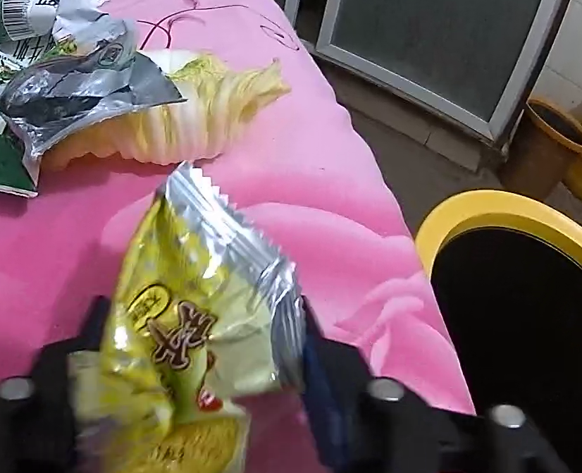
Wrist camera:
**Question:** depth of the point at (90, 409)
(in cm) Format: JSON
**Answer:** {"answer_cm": 7.6}

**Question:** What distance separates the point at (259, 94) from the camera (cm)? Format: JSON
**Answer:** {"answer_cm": 17.0}

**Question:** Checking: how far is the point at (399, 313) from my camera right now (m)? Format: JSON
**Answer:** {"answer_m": 0.149}

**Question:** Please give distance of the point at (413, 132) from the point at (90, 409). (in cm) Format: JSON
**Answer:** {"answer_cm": 131.6}

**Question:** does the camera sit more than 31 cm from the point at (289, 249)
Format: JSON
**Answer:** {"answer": false}

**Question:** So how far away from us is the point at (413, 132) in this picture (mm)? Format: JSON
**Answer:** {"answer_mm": 1274}

